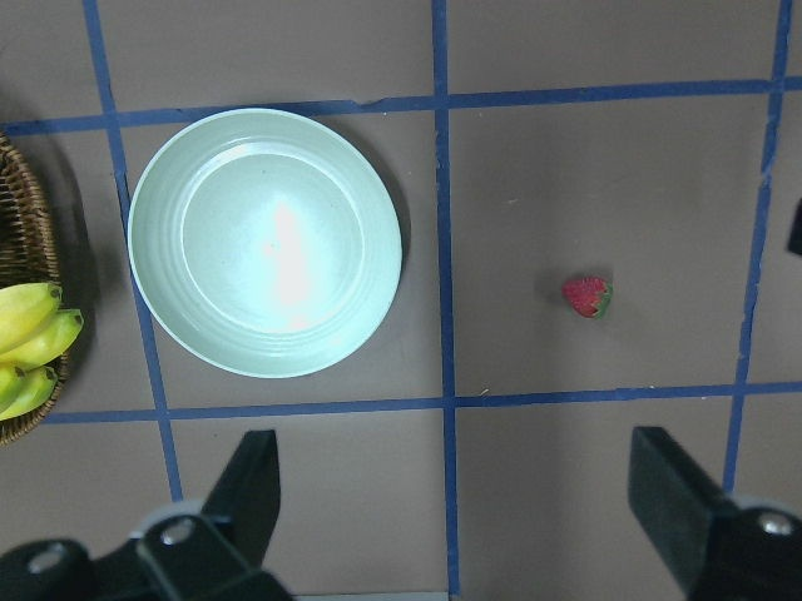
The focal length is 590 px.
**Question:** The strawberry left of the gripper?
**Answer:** no

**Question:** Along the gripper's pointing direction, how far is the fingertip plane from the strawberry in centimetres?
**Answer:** 27.9

